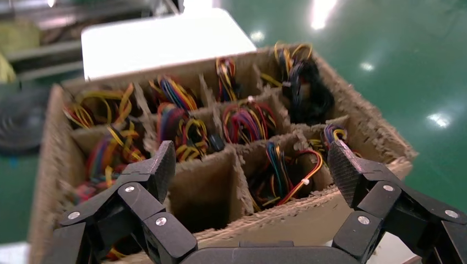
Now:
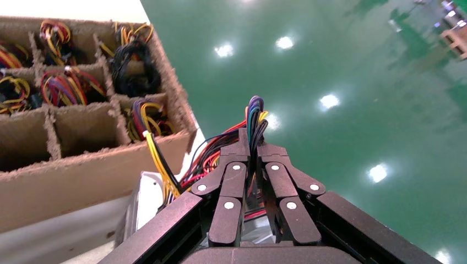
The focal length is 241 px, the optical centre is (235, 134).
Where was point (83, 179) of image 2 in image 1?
[289, 234]
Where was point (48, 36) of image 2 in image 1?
[225, 70]
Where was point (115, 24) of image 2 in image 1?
[275, 50]
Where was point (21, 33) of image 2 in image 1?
[193, 77]
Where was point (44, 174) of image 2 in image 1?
[260, 229]
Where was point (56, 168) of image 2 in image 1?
[272, 221]
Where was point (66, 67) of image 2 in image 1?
[249, 98]
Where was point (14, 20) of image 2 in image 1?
[188, 65]
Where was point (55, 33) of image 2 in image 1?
[227, 68]
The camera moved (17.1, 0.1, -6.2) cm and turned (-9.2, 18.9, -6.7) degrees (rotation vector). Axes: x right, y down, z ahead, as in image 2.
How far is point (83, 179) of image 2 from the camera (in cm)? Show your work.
Match in image 1: (289, 234)
Lens distortion: small
With the camera's turn undone = (289, 234) rotated by (9.2, -18.9, 6.7) degrees = (199, 191)
Parallax in x = 199 - 83 = 116 px
Pixels from centre = 199 - 235 = -36 px
Depth = (focal length * move right - pixels from centre * move ahead) / parallax = (241 * 17.1 - (-36) * (-6.2)) / 116 = (4121.1 - 223.2) / 116 = 3897.9 / 116 = 33.6 cm
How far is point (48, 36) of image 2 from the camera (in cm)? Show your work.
Match in image 1: (225, 70)
Lens distortion: small
With the camera's turn undone = (225, 70) rotated by (9.2, -18.9, 6.7) degrees = (149, 14)
Parallax in x = 149 - 48 = 101 px
Pixels from centre = 149 - 235 = -86 px
Depth = (focal length * move right - pixels from centre * move ahead) / parallax = (241 * 17.1 - (-86) * (-6.2)) / 101 = (4121.1 - 533.2) / 101 = 3587.9 / 101 = 35.5 cm
